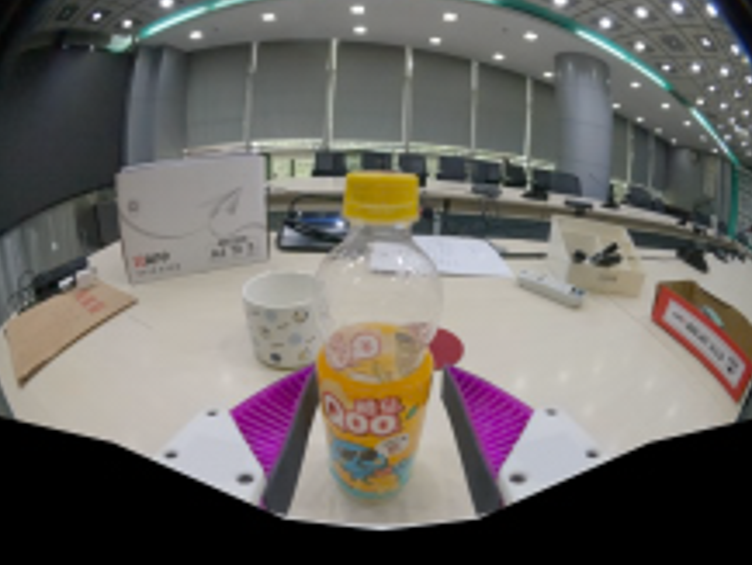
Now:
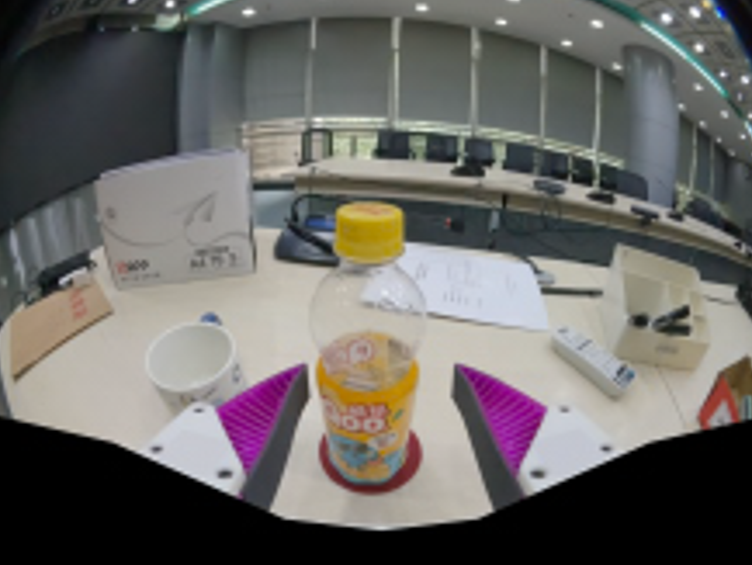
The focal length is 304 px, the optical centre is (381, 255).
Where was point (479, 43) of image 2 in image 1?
[412, 62]
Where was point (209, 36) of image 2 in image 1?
[157, 59]
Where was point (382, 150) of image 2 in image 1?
[320, 171]
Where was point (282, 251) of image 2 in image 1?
[284, 243]
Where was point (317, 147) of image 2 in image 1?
hidden
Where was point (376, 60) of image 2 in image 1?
[312, 82]
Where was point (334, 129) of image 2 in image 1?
[272, 153]
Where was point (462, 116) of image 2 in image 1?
[395, 133]
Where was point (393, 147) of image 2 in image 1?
[330, 167]
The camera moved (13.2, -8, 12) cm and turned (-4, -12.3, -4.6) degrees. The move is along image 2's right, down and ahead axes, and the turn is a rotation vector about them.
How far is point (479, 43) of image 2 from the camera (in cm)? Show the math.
In image 1: (412, 62)
Lens distortion: too large to triangulate
Estimated depth ~ 410.7 cm
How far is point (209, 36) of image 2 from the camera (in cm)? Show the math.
In image 1: (157, 59)
Lens distortion: too large to triangulate
Estimated depth ~ 327.5 cm
